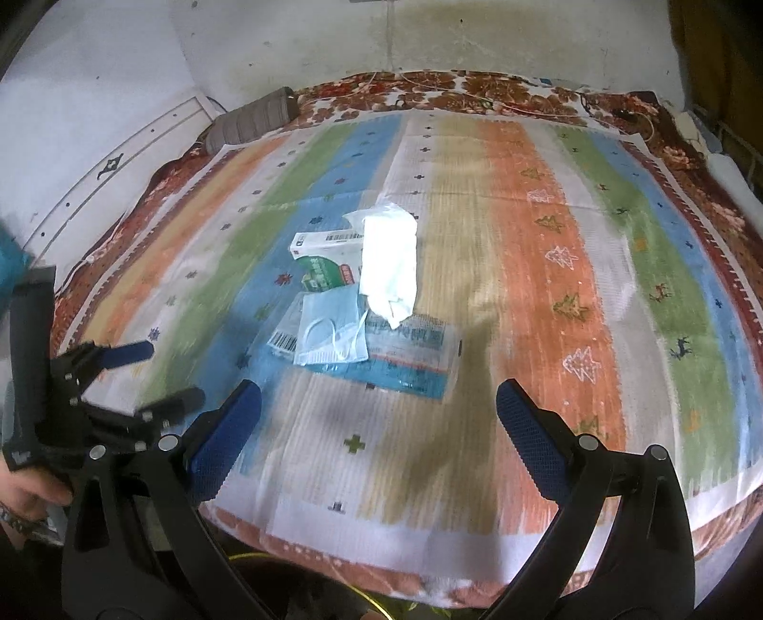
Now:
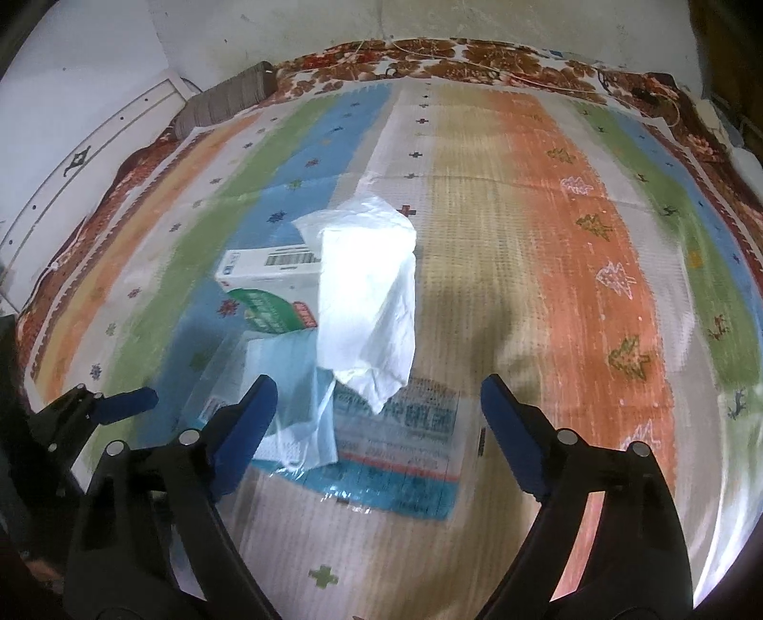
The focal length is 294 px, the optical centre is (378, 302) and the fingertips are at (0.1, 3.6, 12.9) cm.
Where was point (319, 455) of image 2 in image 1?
[356, 356]
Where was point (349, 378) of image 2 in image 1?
[377, 304]
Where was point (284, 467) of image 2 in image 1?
[331, 367]
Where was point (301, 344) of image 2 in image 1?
[344, 292]
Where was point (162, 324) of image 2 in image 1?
[225, 294]
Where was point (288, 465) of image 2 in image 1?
[334, 365]
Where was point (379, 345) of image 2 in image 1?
[398, 286]
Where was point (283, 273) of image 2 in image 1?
[338, 244]
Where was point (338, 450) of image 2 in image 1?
[368, 352]
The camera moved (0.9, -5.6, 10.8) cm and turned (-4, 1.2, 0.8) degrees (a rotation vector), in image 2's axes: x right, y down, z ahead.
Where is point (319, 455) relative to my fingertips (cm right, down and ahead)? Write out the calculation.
Match in image 1: (356, 356)
Lens distortion: too large to triangulate
Depth by eye ~ 14.5 cm
Right of the camera ~ -3.3 cm
Down from the camera ~ 8.5 cm
Offset = (right, down, depth) - fingertips = (-3.3, 8.5, 14.5) - (0.1, 3.6, 12.9) = (-3.4, 4.9, 1.6) cm
Between the fingers? no
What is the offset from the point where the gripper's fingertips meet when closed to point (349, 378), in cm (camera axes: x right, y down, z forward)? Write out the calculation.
Match in image 1: (377, 304)
Lens distortion: small
With the camera's turn undone = (377, 304) rotated by (4, -1.2, -0.8) degrees = (371, 284)
Shift in y = 284 - 378 = -94 px
Pixels from centre = 284 - 302 = -18 px
Depth = (focal length * move down - pixels from centre * move ahead) / shift = (294 * (-5.6) - (-18) * 10.8) / (-94) = (-1646.4 - (-194.4)) / (-94) = -1452 / (-94) = 15.4 cm
Right of the camera = (x - centre x) * depth / focal length = (349 - 378) * 15.4 / 294 = -1.5 cm
Down from the camera = (y - centre y) * depth / focal length = (378 - 302) * 15.4 / 294 = 4.0 cm
Offset = (right, down, depth) - fingertips = (-1.5, 4.0, 15.4) - (0.1, 3.6, 12.9) = (-1.6, 0.4, 2.5) cm
Between the fingers? no
